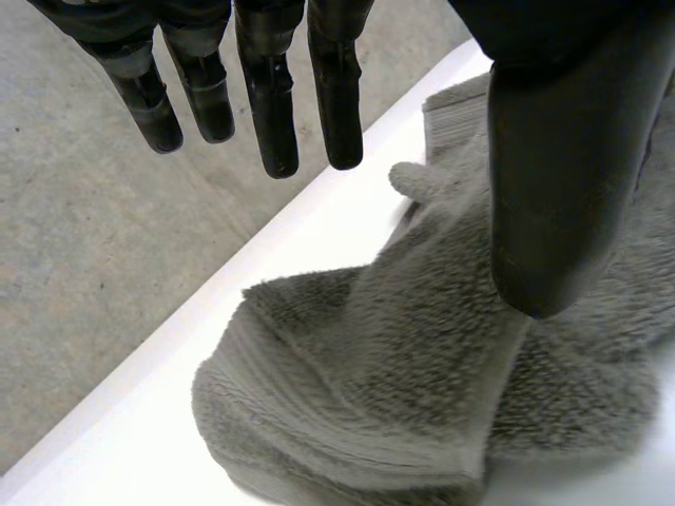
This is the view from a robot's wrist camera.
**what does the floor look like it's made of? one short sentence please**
it looks like it's made of concrete.

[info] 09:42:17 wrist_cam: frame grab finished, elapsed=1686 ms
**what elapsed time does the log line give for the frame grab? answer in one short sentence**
the frame grab took 1686 ms.

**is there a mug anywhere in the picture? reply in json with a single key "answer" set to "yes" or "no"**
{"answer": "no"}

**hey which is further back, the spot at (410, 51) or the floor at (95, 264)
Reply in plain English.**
Between the spot at (410, 51) and the floor at (95, 264), the more distant from the lens is the spot at (410, 51).

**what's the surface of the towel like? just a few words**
fuzzy, with flatter ribbed bands

